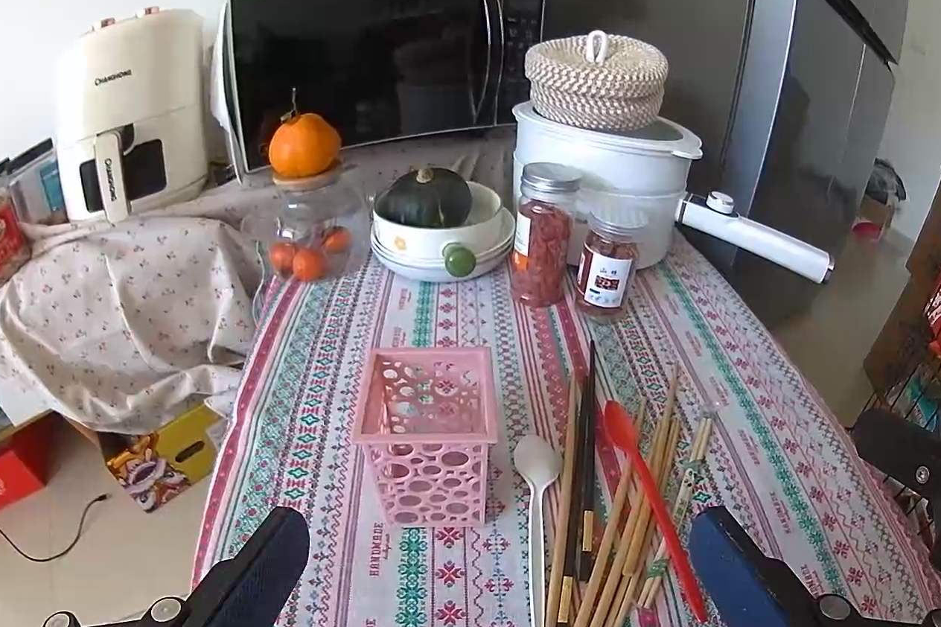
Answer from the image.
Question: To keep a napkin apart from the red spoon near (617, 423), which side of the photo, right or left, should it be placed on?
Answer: Left.

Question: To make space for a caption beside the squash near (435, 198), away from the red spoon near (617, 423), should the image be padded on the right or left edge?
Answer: Left.

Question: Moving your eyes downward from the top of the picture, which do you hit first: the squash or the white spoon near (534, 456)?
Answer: The squash.

